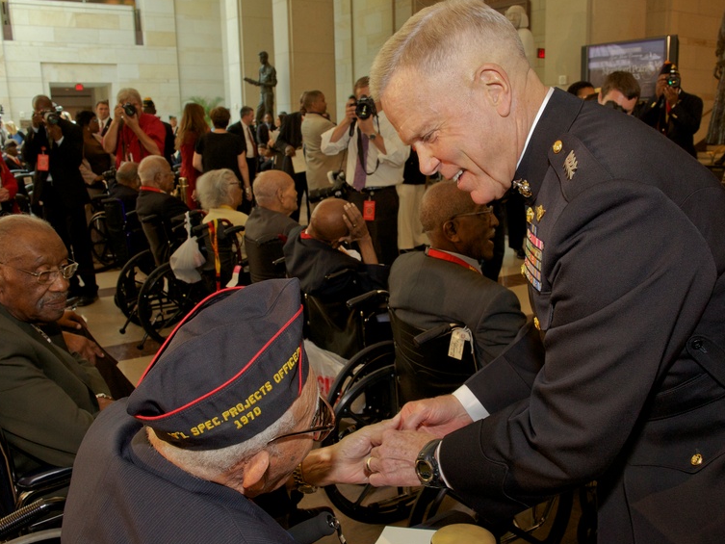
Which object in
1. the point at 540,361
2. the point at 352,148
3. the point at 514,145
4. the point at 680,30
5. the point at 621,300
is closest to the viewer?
the point at 621,300

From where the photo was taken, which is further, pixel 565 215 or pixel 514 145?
pixel 514 145

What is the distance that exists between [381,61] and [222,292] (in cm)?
50

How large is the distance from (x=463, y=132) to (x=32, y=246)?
5.46ft

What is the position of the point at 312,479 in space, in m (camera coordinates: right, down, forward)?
(-0.12, 0.48, 1.55)

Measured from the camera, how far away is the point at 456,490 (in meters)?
1.13

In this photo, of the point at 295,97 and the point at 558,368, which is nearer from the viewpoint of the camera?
the point at 558,368

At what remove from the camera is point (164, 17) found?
61.7ft

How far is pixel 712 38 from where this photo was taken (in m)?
10.0

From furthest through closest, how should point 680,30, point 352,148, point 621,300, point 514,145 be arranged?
point 680,30, point 352,148, point 514,145, point 621,300

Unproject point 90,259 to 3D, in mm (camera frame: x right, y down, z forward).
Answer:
(-2373, -108, 6006)

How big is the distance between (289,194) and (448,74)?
309 cm

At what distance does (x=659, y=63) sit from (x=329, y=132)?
11.1 feet

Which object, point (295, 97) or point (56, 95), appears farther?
point (56, 95)

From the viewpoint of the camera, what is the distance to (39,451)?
1.90 m

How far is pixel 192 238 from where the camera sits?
14.5 ft

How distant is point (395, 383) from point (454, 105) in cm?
190

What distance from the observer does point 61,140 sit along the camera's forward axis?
19.1 ft

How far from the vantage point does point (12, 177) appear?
22.1ft

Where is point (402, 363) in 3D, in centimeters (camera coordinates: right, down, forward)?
(15, 34, 245)

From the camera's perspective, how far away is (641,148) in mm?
980

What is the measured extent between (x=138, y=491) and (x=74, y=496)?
18cm

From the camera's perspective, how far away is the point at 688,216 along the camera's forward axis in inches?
36.9
